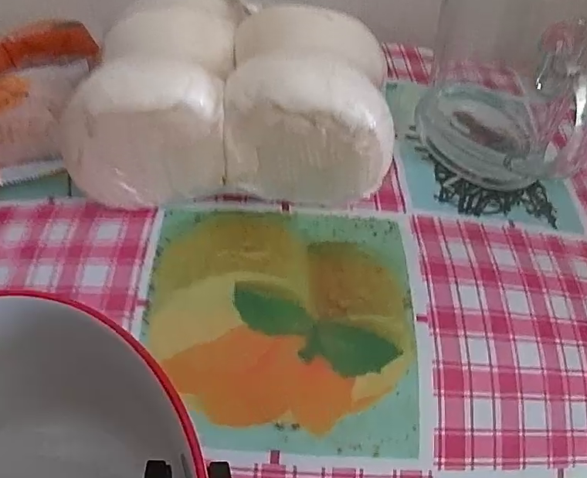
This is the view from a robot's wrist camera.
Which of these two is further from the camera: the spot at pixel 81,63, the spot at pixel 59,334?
the spot at pixel 81,63
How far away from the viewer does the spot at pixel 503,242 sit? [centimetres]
23.1 centimetres
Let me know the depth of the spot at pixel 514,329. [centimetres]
19.8 centimetres
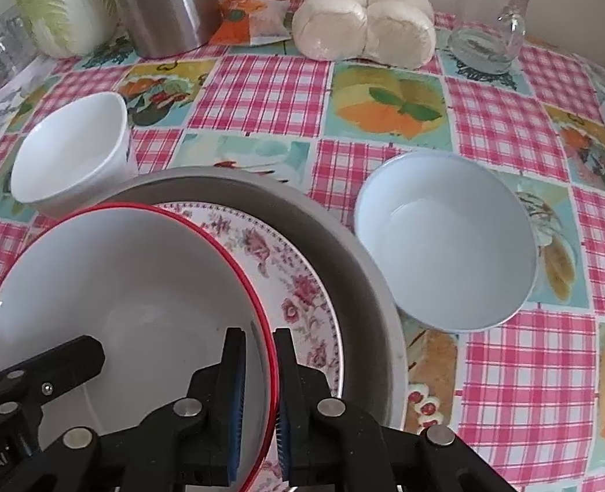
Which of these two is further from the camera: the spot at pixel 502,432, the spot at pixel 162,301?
the spot at pixel 502,432
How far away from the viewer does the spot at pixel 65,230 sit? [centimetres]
10.8 centimetres
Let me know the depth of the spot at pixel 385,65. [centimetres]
34.2 centimetres
